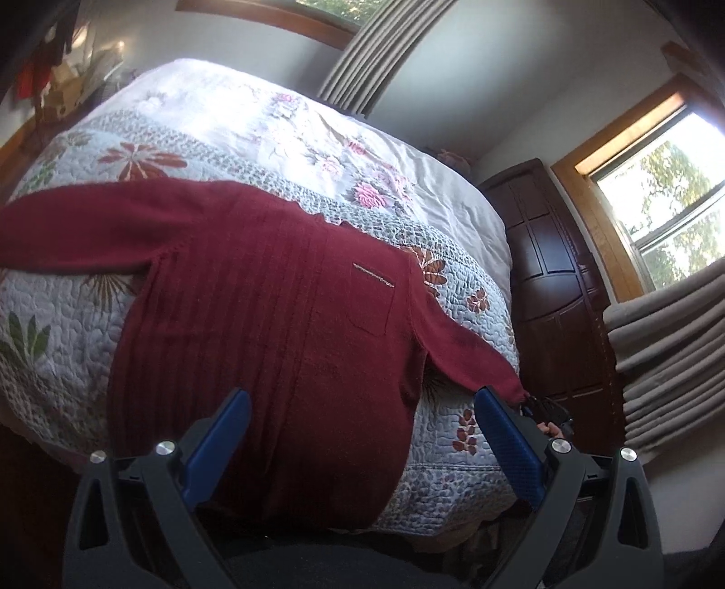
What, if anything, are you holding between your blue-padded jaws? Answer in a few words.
Nothing, the jaws are open.

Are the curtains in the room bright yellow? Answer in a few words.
No, they are grey.

The spot at pixel (x=553, y=290) and the point at (x=404, y=155): which is further from the camera?
The point at (x=404, y=155).

From where this photo was taken, how far away is the dark red knitted long-sleeved sweater at pixel (x=254, y=308) in inches?
17.6 inches.

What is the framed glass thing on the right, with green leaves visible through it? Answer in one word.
Window

Can you see whether the point at (x=405, y=293) or the pale floral sheet at pixel (x=254, y=118) is farther from the camera?
The pale floral sheet at pixel (x=254, y=118).

